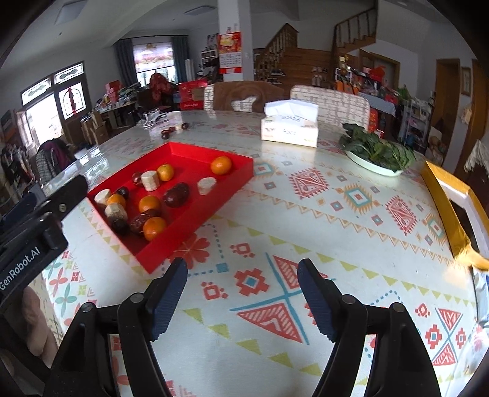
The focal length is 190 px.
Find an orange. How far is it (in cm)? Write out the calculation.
Position in the image: (221, 165)
Edges: (210, 165), (231, 165)
Size in the image = 231 - 210 = 21 px
True size: about 3.7 cm
Distance = focal length * true size / size in the image = 190 * 3.7 / 21 = 33.5 cm
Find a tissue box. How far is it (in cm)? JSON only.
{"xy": [294, 130], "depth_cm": 40.5}
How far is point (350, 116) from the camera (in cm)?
71.8
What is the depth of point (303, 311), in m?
0.15
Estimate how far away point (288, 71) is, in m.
3.00
